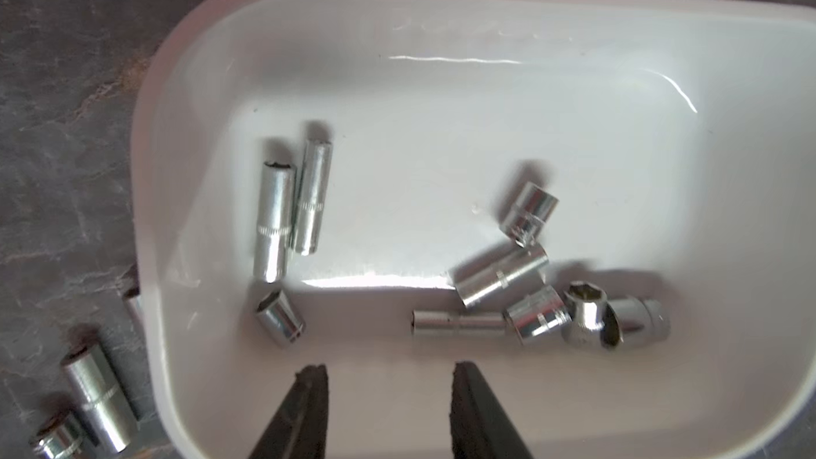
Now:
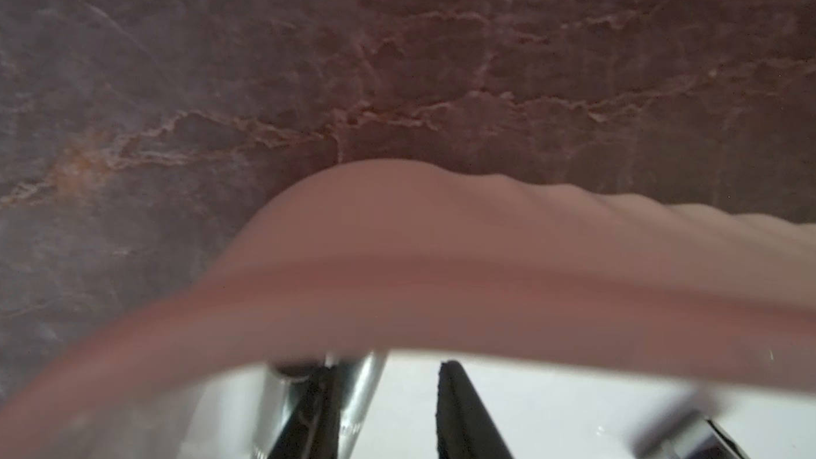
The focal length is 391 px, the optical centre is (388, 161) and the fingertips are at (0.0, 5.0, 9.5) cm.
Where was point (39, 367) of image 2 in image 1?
[112, 215]
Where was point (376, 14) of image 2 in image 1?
out of view
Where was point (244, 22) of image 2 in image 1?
out of view
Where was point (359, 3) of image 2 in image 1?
out of view
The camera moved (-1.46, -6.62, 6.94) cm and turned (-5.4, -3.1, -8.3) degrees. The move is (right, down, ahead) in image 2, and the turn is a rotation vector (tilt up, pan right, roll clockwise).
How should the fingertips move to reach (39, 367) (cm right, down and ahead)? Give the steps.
In image 1: (112, 215)
Lens distortion: small
With the camera's turn undone = (112, 215) rotated by (5.4, 3.1, 8.3) degrees = (141, 139)
Disparity in y = 139 - 367 = -228 px
Pixels from centre = 139 - 161 = -22 px
Depth = (focal length * move down - pixels from centre * move ahead) / disparity = (391 * (-6.62) - (-22) * 6.94) / (-228) = (-2588.42 - (-152.68)) / (-228) = -2435.74 / (-228) = 10.7 cm
Right of the camera ≈ -9.6 cm
Down from the camera ≈ 5.3 cm
From the fingertips = (right, down, depth) - fingertips = (-9.6, 5.3, 10.7) - (0.0, 5.0, 9.5) = (-9.6, 0.3, 1.2) cm
If I closed now, would that point be between the fingertips? no
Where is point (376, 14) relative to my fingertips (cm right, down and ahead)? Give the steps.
In image 1: out of view, so can't triangulate
Depth ≈ 8.4 cm
Right of the camera ≈ -0.3 cm
Down from the camera ≈ -3.0 cm
From the fingertips = (right, down, depth) - fingertips = (-0.3, -3.0, 8.4) - (0.0, 5.0, 9.5) = (-0.3, -8.0, -1.1) cm
If I closed now, would that point be between the fingertips? no
